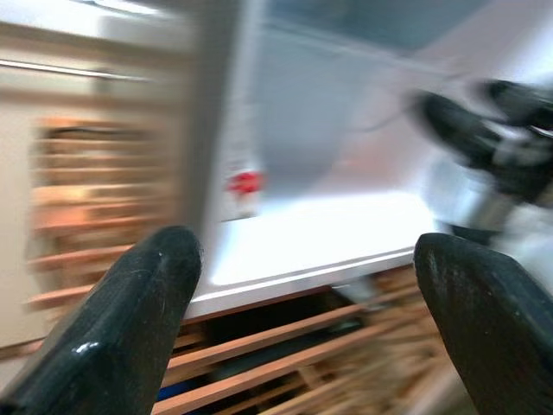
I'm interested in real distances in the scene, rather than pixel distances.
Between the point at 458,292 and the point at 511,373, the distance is 2.0 centimetres.
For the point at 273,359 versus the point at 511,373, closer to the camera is the point at 511,373.
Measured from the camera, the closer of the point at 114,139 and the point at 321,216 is the point at 321,216.
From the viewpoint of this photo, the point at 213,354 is 28.4 centimetres away.
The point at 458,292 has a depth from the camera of 7.9 centimetres.
